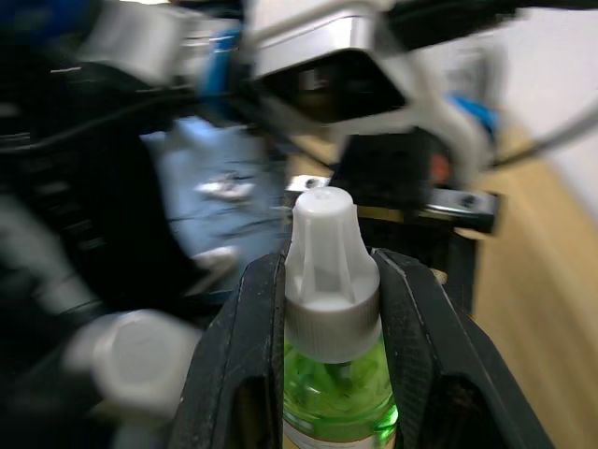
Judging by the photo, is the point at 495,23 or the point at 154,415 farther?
the point at 154,415

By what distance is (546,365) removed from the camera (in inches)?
9.98

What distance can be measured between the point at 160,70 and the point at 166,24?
32mm

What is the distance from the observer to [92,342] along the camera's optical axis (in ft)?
1.031

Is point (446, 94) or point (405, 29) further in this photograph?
point (446, 94)

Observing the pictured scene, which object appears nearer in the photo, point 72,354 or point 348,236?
point 348,236

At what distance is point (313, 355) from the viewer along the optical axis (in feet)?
0.302

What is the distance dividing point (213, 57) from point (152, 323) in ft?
0.818

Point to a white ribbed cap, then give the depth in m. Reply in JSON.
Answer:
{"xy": [323, 256], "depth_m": 0.084}

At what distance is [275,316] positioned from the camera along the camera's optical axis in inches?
2.71

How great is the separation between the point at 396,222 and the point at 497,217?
0.032 m

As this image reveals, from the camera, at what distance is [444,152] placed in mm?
137

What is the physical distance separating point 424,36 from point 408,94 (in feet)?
0.052

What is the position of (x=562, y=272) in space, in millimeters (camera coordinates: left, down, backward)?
(-224, 42, -307)

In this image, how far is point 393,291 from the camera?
82 mm

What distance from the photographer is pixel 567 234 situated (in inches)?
13.24

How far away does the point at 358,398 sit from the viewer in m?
0.097

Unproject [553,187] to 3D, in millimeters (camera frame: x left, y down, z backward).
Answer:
(-270, -38, -384)
